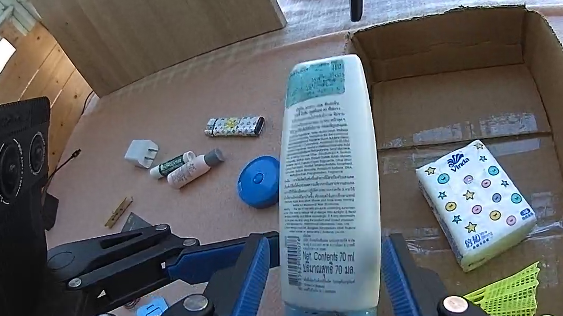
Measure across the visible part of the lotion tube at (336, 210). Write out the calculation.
Real size: about 4.0 cm
Edge pixels: (279, 212), (379, 210)
Apparent size = sqrt((379 - 279)^2 + (212 - 210)^2) = 100 px
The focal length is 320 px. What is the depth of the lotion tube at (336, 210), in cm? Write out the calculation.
Depth = focal length * real size / apparent size = 320 * 4.0 / 100 = 12.8 cm
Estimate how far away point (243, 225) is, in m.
0.288
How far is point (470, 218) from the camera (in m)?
0.177
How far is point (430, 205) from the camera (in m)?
0.208
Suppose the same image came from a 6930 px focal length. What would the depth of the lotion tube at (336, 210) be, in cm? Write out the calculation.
Depth = focal length * real size / apparent size = 6930 * 4.0 / 100 = 277.2 cm
